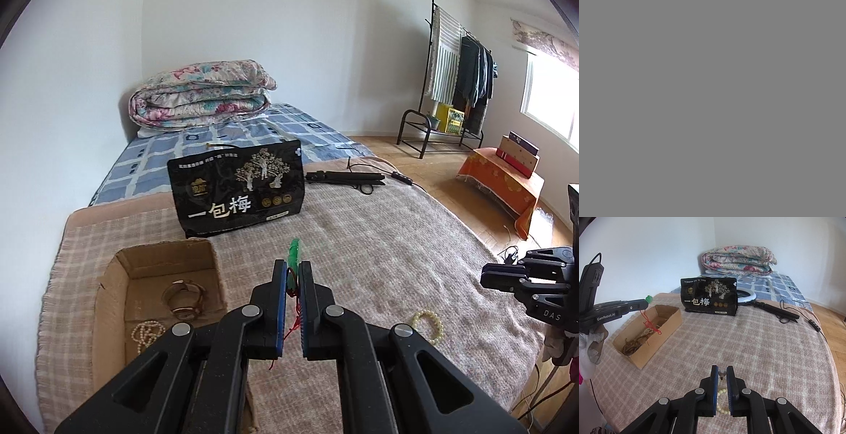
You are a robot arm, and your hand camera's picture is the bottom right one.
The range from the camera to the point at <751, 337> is 35.1 centimeters.
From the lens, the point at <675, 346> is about 34.9 centimeters away.
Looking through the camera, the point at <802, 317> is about 41.6 centimeters away.
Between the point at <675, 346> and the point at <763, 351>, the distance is 26.5 centimeters.
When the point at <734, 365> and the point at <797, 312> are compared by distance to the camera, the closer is the point at <734, 365>.
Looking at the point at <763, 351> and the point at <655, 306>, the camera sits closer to the point at <763, 351>.
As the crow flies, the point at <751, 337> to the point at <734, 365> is 12.1 centimeters.
